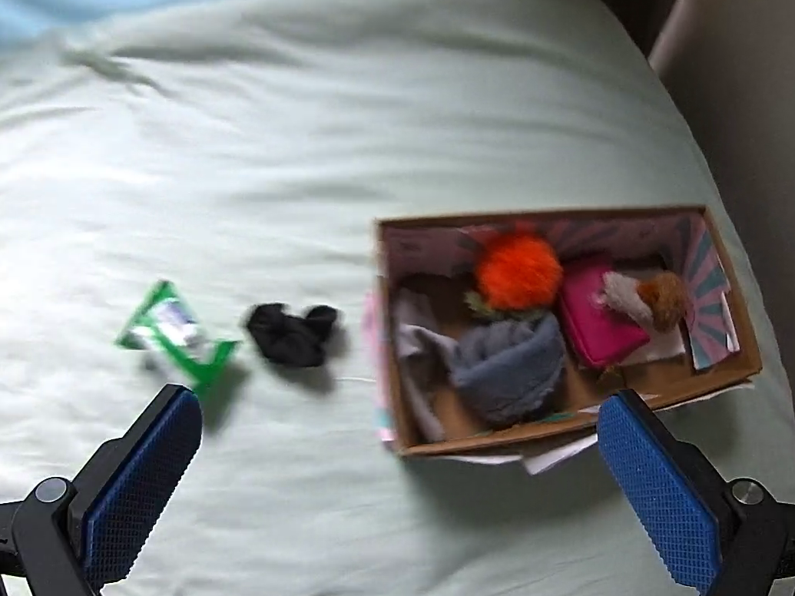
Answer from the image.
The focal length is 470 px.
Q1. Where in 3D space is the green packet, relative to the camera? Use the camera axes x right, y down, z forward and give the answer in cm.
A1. -19.2, 6.8, 35.8

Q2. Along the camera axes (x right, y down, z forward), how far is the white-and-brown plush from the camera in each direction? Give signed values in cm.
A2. 20.9, 3.5, 37.6

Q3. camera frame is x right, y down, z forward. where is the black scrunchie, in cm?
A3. -9.3, 6.2, 38.4

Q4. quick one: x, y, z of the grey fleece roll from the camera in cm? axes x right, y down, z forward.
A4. 7.8, 8.7, 34.0

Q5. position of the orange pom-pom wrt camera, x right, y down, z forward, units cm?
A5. 8.7, 1.0, 35.7

